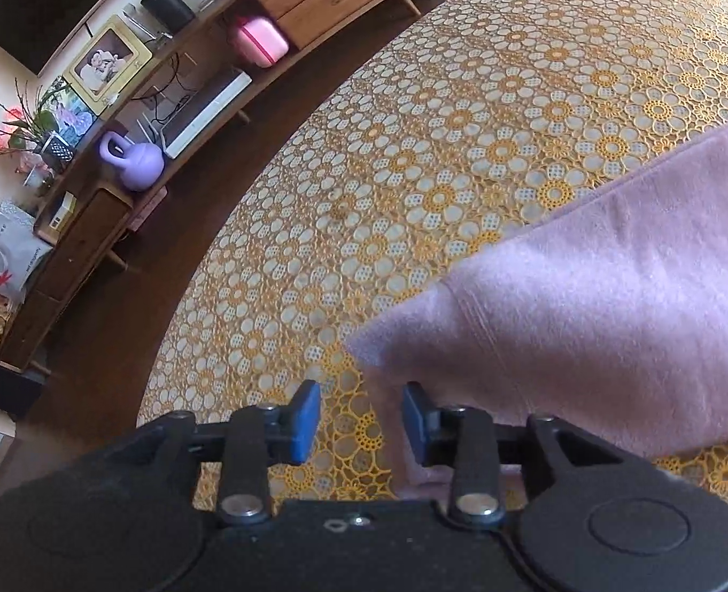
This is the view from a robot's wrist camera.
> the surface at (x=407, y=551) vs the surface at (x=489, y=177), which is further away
The surface at (x=489, y=177).
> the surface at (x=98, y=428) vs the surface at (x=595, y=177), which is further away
The surface at (x=98, y=428).
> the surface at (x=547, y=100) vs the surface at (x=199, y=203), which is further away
The surface at (x=199, y=203).
